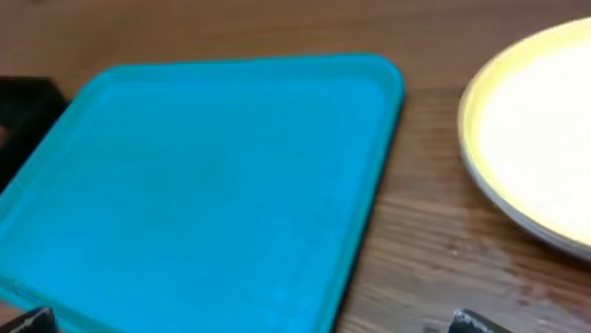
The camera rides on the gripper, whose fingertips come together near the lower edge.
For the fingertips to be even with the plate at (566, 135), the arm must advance 18 centimeters.
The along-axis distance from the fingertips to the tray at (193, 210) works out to 24 centimeters.
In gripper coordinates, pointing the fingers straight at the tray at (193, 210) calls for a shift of 5 centimeters left and 10 centimeters down.
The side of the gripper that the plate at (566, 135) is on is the right.
